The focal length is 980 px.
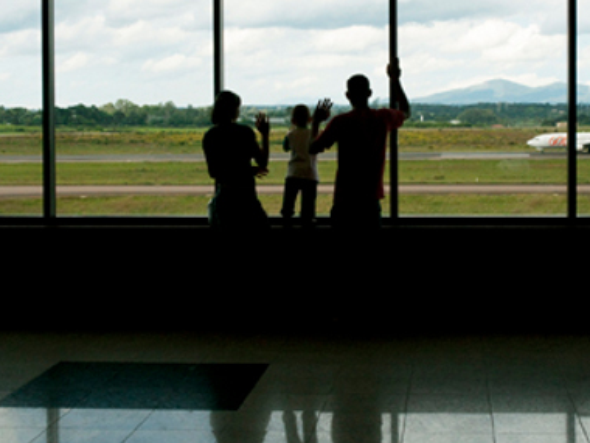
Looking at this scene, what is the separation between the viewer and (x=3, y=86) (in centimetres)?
626

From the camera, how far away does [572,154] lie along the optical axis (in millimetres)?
5745

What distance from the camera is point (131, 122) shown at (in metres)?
6.20

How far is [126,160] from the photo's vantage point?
6.74m

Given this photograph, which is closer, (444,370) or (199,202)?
(444,370)

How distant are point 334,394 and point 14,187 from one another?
10.3ft

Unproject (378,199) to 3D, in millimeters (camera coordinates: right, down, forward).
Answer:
(459, -120, 5416)

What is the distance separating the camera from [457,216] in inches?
234

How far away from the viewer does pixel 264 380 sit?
4623mm

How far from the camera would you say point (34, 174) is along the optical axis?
6.32 m

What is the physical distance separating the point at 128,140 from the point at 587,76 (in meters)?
2.90

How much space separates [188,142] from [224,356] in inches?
68.4

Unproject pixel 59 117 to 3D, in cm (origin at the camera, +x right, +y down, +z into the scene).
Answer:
(-147, -65, 625)

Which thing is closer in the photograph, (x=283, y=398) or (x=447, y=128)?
(x=283, y=398)

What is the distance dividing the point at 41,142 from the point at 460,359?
2991mm

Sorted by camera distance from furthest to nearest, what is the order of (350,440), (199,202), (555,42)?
(199,202) > (555,42) > (350,440)

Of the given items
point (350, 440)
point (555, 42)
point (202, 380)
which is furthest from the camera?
point (555, 42)

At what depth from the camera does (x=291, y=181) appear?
5861 millimetres

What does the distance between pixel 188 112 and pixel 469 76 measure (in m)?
1.75

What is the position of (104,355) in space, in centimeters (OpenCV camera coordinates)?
(-99, 70, 525)

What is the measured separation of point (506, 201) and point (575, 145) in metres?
23.2

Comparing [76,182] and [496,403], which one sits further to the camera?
[76,182]

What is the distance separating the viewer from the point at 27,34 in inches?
244
